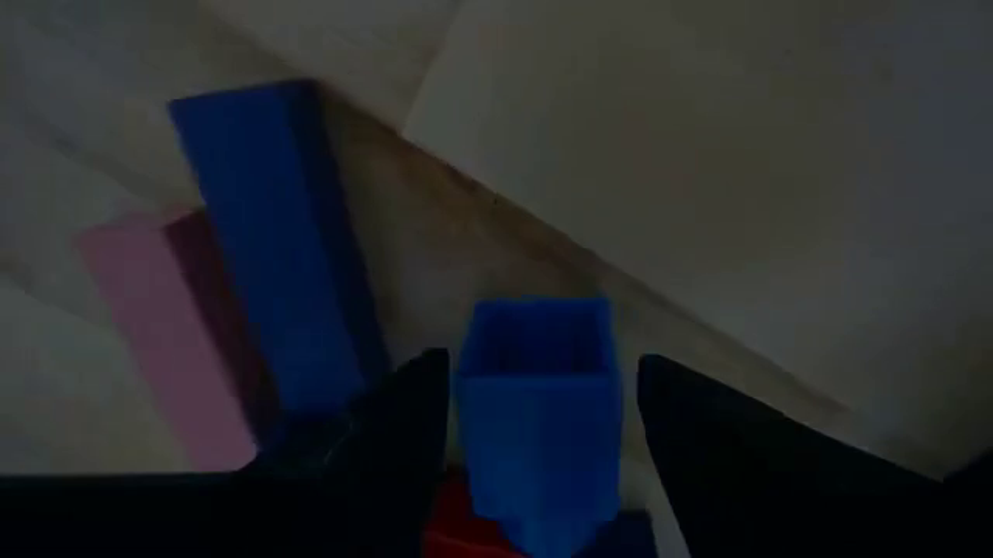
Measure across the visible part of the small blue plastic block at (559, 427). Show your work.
Physical size ≈ 3.3 cm
Edges: (460, 427), (621, 427)
Size in the image = 621 - 460 = 161 px
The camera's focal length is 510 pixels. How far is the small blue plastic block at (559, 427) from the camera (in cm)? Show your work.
Distance from the camera = focal length × physical size / size in the image = 510 × 3.3 / 161 = 10.5 cm
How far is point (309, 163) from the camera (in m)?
0.100
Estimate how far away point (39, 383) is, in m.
0.152
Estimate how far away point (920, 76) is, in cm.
9.2
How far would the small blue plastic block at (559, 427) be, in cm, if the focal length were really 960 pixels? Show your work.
Distance from the camera = focal length × physical size / size in the image = 960 × 3.3 / 161 = 19.7 cm
